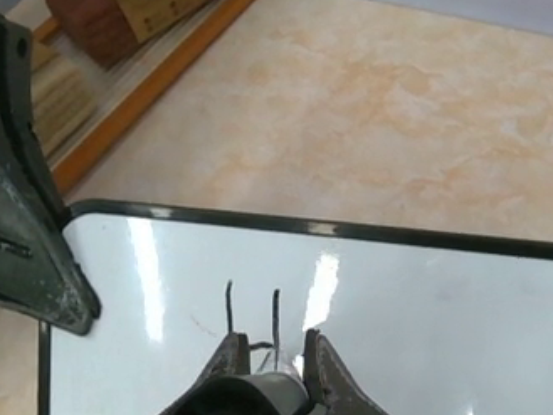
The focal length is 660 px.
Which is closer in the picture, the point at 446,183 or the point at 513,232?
the point at 513,232

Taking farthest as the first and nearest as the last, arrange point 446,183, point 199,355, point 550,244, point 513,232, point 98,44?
point 98,44, point 446,183, point 513,232, point 199,355, point 550,244

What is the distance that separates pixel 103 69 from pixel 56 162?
0.122 m

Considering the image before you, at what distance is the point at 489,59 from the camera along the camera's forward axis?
1.758 ft

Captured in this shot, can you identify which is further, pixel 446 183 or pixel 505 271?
pixel 446 183

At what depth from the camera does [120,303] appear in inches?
9.65

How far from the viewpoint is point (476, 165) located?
18.71 inches

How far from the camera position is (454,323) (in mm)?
202

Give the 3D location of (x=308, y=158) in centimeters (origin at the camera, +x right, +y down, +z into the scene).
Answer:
(2.5, -3.7, 51.6)

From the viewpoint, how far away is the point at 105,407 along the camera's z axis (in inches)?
9.84

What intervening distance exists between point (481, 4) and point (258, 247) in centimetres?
43.3

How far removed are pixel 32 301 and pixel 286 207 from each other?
26.7cm

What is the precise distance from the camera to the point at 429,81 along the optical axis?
21.11 inches

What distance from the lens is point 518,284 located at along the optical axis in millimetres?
195

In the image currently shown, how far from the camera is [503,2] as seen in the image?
558 millimetres

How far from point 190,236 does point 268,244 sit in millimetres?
29

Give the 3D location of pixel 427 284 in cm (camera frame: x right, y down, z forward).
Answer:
(4.7, 2.4, 20.4)

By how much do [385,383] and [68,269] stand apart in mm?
121

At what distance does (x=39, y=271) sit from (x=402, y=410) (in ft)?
0.458

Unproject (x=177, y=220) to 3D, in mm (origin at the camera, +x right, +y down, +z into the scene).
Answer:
(-35, 5, 233)

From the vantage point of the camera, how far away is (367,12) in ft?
1.988

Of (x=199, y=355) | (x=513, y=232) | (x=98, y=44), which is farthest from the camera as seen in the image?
(x=98, y=44)

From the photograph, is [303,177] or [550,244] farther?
[303,177]
